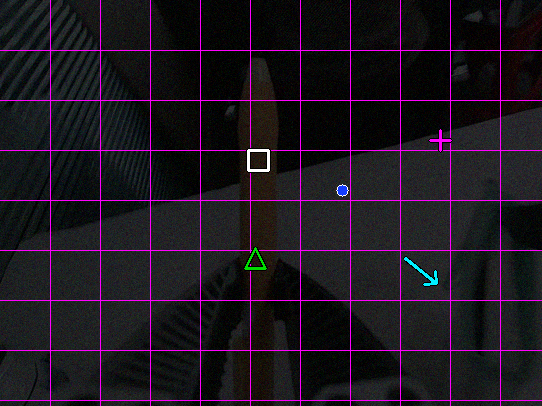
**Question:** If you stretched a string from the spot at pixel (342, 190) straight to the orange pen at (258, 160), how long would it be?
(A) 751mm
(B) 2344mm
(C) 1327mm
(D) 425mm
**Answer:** (D) 425mm

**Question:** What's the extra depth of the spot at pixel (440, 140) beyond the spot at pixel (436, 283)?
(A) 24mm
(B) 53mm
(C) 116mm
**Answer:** (C) 116mm

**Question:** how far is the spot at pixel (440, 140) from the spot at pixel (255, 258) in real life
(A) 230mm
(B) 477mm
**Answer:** (B) 477mm

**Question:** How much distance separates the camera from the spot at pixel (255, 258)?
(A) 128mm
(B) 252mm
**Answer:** (A) 128mm

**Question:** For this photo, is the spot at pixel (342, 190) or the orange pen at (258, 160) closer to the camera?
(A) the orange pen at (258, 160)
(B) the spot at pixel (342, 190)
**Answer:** (A) the orange pen at (258, 160)

